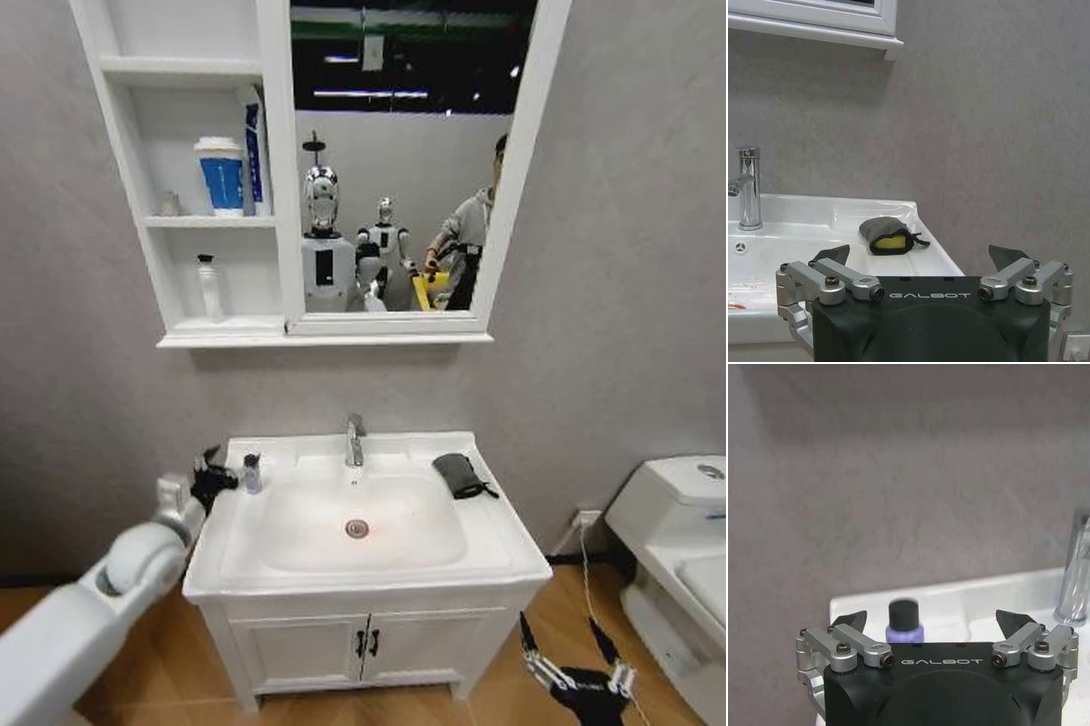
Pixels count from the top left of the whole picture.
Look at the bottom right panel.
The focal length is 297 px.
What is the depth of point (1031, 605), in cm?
52.6
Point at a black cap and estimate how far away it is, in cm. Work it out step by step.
Location: (903, 620)
Endpoints: (904, 598), (904, 630)
Span in pixels = 630 - 598 = 32 px
Actual span ≈ 3.5 cm
Distance from the camera = focal length · actual span / span in pixels = 297 · 3.5 / 32 = 32.5 cm
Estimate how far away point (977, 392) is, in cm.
43.5
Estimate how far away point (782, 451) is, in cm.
40.9
